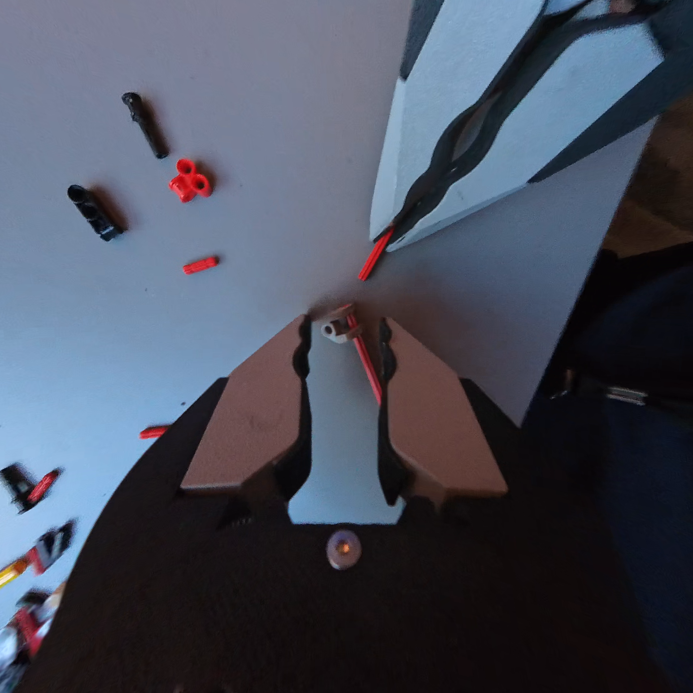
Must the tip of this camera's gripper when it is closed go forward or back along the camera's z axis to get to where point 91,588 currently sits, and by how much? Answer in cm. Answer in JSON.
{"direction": "back", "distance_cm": 10.4}

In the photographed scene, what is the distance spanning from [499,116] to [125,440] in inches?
8.58

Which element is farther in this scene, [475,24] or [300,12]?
[300,12]

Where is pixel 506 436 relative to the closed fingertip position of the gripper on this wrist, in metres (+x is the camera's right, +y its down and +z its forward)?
(0.041, 0.038, -0.078)

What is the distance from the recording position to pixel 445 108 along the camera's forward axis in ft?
0.323

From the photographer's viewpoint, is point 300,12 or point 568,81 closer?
point 568,81

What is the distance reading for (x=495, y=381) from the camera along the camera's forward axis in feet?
0.578

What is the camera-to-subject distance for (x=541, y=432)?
7.97 inches

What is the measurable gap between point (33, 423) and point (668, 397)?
0.324 metres

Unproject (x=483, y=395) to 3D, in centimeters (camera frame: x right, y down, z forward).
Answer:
(4.1, 1.5, 8.7)

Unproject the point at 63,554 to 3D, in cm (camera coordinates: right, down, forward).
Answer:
(-15.4, 11.3, 15.8)

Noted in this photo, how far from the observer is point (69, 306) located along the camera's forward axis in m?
0.139

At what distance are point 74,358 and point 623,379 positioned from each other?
0.304 metres

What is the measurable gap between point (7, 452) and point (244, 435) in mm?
163

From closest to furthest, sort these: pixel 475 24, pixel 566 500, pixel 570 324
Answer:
pixel 566 500 → pixel 475 24 → pixel 570 324

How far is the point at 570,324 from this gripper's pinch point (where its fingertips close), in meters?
0.173

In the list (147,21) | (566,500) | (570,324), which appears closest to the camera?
(566,500)

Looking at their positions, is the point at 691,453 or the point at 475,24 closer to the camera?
the point at 475,24

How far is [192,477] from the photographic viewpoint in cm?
6.5

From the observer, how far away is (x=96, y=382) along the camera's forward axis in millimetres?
146

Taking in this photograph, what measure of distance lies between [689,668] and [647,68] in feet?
0.814

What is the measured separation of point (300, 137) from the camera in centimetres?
14.1

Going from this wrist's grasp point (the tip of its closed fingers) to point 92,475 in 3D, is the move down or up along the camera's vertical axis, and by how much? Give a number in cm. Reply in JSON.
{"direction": "down", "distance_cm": 8.3}

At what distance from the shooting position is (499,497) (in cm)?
6.2

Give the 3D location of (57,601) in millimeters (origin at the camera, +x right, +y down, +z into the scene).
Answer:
(-156, 137, 157)

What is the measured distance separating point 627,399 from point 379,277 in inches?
6.25

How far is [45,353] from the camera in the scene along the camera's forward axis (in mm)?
140
